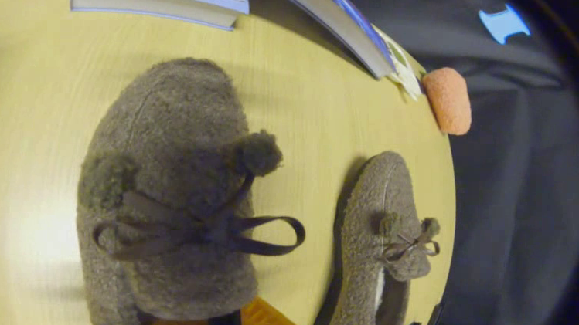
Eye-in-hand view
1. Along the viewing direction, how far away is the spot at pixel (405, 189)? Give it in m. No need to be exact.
0.21 metres
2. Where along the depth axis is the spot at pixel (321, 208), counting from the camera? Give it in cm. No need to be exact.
22 centimetres
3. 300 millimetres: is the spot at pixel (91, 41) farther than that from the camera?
No
